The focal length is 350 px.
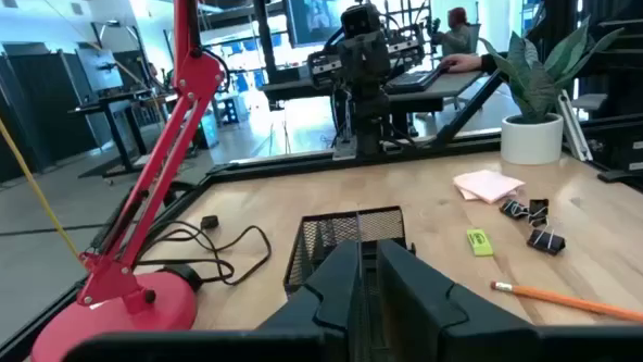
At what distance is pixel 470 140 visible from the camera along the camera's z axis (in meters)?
0.739

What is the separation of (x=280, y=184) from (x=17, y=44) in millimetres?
5354

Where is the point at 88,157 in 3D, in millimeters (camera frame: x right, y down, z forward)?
(-3320, -338, 5066)

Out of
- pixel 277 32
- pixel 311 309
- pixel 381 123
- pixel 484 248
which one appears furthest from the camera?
pixel 277 32

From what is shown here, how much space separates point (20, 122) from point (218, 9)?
2729 millimetres

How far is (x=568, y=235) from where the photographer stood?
1.297 ft

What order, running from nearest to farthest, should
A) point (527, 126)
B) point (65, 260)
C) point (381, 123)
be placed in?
point (527, 126), point (381, 123), point (65, 260)

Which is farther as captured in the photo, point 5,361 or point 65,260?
point 65,260

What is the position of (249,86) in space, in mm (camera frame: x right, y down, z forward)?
(-920, -1203, 4537)

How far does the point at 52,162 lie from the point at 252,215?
518.7cm

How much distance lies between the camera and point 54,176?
4618mm

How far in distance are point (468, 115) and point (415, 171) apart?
16.6cm

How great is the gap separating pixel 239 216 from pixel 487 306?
0.568 metres

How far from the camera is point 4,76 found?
4203 millimetres

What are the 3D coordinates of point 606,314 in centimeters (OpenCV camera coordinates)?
(24.0, 11.2, 28.3)

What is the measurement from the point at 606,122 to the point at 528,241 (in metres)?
0.481

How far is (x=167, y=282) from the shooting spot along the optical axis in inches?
15.48

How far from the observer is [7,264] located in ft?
8.208

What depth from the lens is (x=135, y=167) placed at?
4.162 meters

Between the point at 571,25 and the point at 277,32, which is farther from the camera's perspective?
the point at 277,32

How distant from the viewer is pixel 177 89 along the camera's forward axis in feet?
1.186

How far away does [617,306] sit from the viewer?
289 millimetres

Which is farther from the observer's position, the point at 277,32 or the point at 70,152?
the point at 70,152
